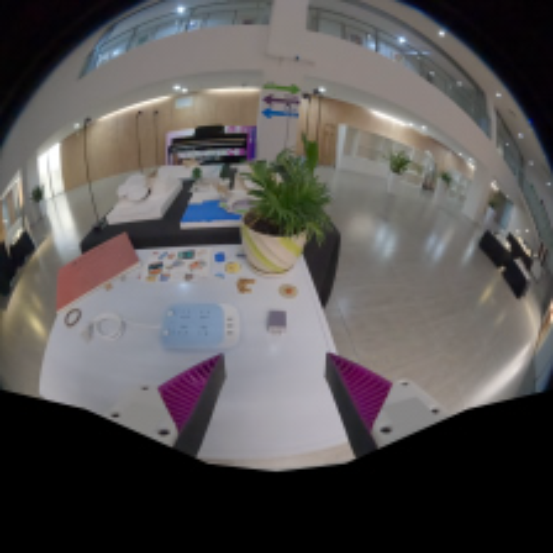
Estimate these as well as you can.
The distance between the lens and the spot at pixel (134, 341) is 0.4m.
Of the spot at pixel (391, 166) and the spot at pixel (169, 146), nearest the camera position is the spot at pixel (169, 146).
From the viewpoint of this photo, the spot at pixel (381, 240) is 2.6m away.
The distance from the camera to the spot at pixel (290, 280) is 0.6m.
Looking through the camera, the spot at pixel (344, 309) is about 1.7m away.
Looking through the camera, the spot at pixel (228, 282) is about 0.6m away.
